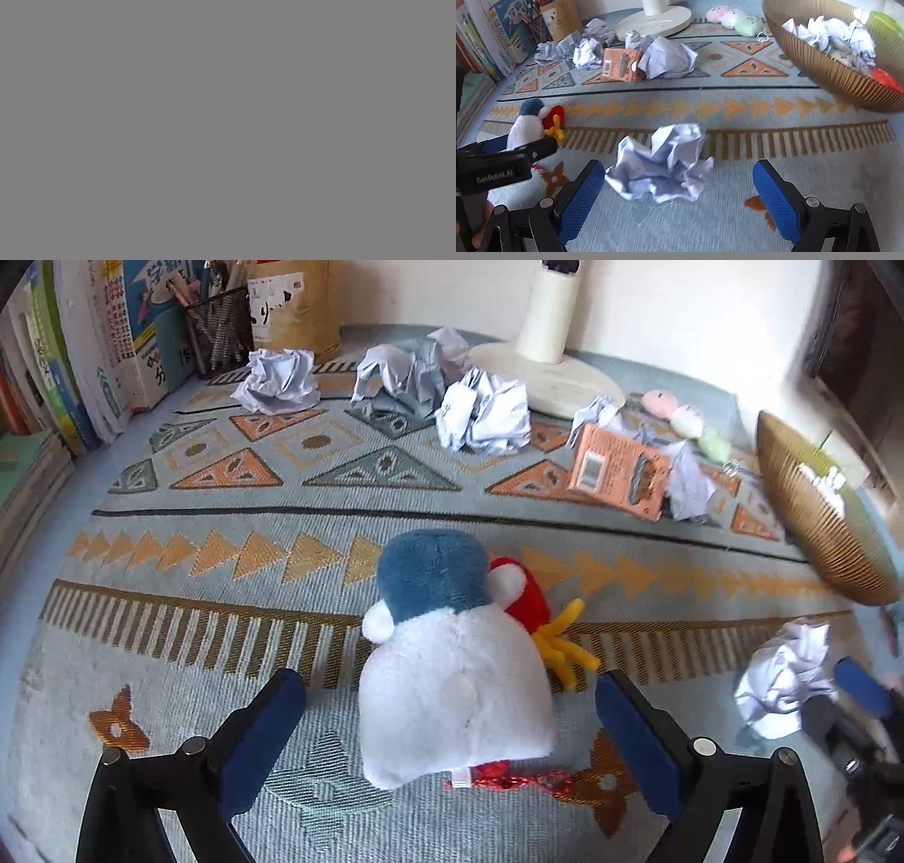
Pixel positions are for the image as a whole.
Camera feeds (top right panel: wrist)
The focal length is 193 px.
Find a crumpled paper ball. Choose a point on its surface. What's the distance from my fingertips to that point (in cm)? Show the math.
Where the fingertips would meet: at (679, 161), depth ≈ 12.9 cm
Crumpled paper ball: at (662, 164), depth ≈ 12.5 cm
Ahead = object depth - fingertip depth = 12.5 - 12.9 = -0.4 cm
Right of the fingertips ≈ -1.1 cm
Down from the fingertips ≈ 0.1 cm
Distance = sqrt(ahead^2 + right^2 + down^2) = sqrt((-0.4)^2 + (-1.1)^2 + 0.1^2) = 1.2 cm
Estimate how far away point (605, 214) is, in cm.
12.9
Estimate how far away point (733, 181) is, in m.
0.135
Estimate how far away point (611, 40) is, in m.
0.325
